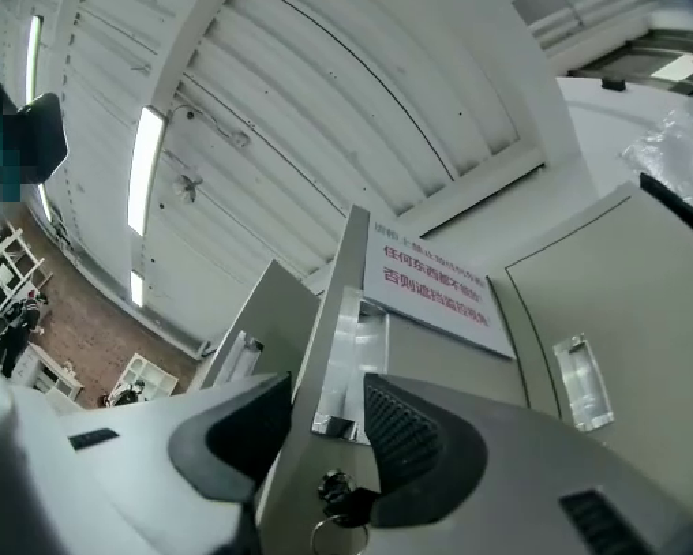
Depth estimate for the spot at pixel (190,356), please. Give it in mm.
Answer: 3714 mm.
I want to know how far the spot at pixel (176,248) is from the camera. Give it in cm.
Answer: 199.0 cm.
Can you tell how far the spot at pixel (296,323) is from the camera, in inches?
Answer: 13.7 in.
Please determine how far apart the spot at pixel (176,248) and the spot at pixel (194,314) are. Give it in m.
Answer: 1.626 m.
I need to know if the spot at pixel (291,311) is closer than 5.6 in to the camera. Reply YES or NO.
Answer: NO.
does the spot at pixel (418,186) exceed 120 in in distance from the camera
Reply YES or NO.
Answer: NO.
